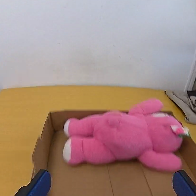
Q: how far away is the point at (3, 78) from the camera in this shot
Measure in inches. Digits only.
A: 32
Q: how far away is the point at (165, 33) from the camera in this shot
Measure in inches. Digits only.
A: 32
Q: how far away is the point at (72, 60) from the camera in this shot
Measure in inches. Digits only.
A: 33
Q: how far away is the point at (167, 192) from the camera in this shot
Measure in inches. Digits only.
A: 12
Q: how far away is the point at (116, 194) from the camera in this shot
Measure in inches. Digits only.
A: 12
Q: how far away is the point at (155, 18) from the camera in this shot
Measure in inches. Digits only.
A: 30
